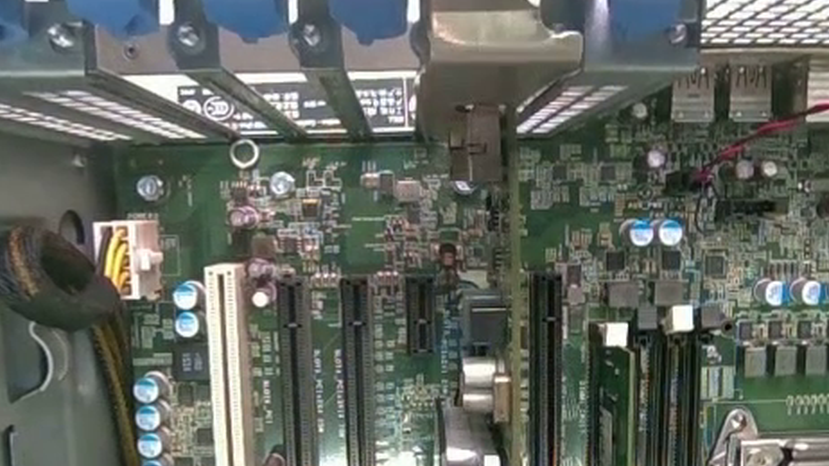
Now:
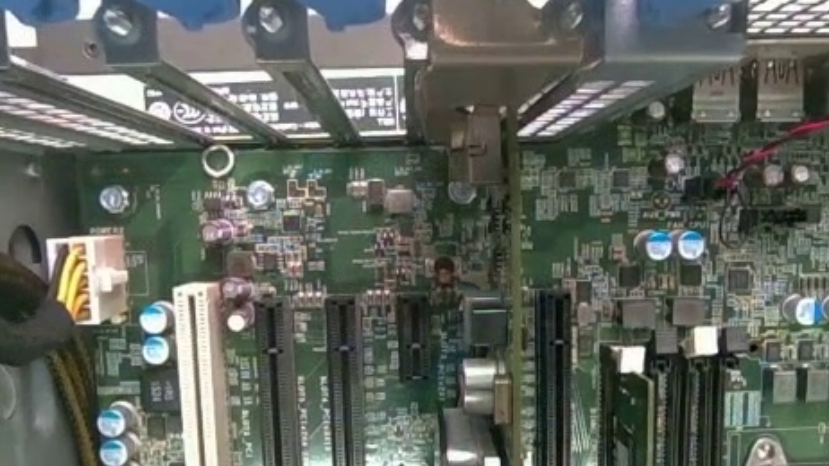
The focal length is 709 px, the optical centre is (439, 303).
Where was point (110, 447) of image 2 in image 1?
[145, 412]
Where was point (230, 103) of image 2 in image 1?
[265, 101]
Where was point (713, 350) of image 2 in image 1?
[689, 326]
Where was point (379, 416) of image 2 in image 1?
[387, 386]
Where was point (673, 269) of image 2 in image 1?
[655, 255]
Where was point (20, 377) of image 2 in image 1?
[70, 345]
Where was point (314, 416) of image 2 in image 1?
[329, 386]
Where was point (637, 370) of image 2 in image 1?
[621, 343]
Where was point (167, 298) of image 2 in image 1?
[198, 277]
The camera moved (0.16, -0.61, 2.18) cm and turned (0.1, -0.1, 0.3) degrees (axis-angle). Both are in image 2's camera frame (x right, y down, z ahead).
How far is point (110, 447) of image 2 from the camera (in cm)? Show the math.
In image 1: (145, 412)
Lens distortion: small
With the camera's turn undone = (145, 412) rotated by (-0.1, 0.1, -0.3) degrees = (147, 415)
Disparity in x = 147 - 110 = 37 px
Pixels from centre = 147 - 439 = -292 px
Depth = (focal length × move right - pixels from centre × move ahead) / disparity = (709 × 0.16 - (-292) × 2.18) / 37 = (113.44 - (-636.56)) / 37 = 750 / 37 = 20.3 cm
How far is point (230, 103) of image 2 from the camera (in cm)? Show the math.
In image 1: (265, 101)
Lens distortion: small
With the camera's turn undone = (265, 101) rotated by (-0.1, 0.1, -0.3) degrees = (265, 103)
Disparity in x = 265 - 230 = 35 px
Pixels from centre = 265 - 439 = -174 px
Depth = (focal length × move right - pixels from centre × move ahead) / disparity = (709 × 0.16 - (-174) × 2.18) / 35 = (113.44 - (-379.32)) / 35 = 492.76 / 35 = 14.1 cm
